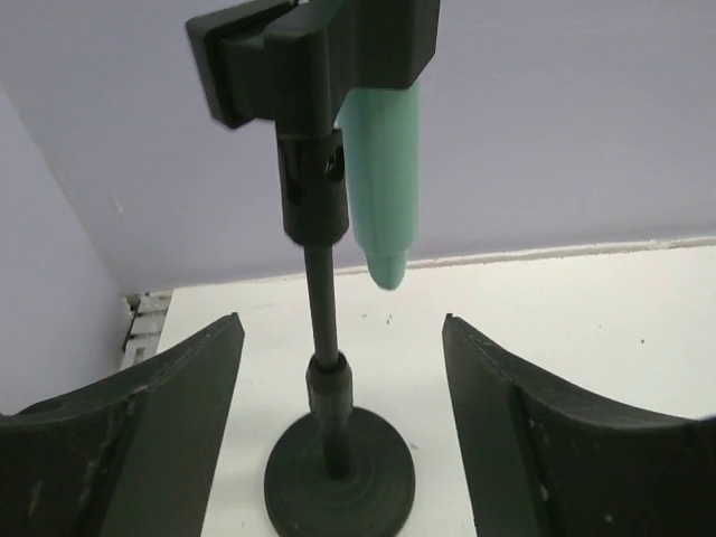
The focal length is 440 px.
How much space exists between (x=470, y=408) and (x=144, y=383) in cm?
7.9

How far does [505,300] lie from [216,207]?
1.003ft

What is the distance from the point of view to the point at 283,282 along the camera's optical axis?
18.74 inches

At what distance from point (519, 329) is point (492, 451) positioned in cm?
35.1

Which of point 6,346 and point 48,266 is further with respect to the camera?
point 48,266

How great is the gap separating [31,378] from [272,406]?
0.178m

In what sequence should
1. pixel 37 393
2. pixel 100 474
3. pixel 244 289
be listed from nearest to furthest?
pixel 100 474 → pixel 37 393 → pixel 244 289

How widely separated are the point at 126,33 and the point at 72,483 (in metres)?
0.349

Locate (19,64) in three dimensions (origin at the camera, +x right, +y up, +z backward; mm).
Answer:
(-252, 154, -320)

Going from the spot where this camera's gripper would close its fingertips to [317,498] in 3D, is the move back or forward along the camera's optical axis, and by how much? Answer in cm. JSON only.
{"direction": "forward", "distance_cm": 14.9}

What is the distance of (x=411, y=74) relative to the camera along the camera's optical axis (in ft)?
0.480

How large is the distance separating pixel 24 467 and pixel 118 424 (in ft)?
0.067

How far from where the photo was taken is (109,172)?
1.264 ft

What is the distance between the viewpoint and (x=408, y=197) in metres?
0.198

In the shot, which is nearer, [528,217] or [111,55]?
[111,55]

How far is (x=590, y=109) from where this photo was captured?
0.404 metres

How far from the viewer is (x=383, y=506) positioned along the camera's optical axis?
29.7 cm

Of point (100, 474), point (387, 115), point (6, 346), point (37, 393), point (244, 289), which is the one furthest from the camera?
point (244, 289)

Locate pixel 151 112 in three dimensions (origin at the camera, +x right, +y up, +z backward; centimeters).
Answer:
(-17.2, 13.3, -35.7)

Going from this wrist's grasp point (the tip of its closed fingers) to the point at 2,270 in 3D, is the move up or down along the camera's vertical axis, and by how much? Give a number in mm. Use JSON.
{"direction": "up", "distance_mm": 21}

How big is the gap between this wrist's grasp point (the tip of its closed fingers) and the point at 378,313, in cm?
29.5

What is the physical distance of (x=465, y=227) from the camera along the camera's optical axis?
1.584ft

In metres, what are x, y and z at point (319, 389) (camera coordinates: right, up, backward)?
(-0.021, -0.060, -0.225)

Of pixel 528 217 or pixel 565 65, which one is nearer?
pixel 565 65

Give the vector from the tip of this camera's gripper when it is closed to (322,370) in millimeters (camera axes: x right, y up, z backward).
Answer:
(-13, -30, -71)

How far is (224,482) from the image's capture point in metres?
0.323

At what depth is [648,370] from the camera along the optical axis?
0.389m
